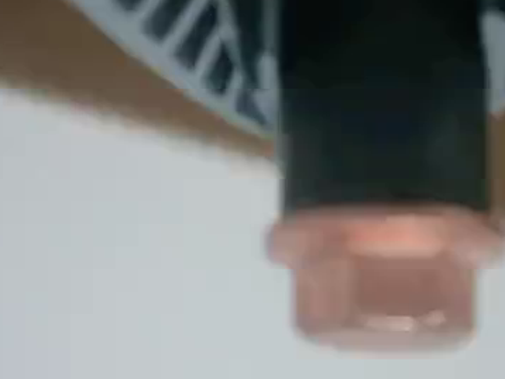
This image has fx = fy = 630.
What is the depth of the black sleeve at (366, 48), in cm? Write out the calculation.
True size ~ 4.0 cm
Edge pixels: (280, 48), (483, 48)
Size in pixels = 483 - 280 = 203 px
Depth = focal length * true size / size in pixels = 630 * 4.0 / 203 = 12.4 cm
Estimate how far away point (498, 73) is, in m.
0.135
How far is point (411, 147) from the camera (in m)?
0.113
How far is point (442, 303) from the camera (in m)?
0.112
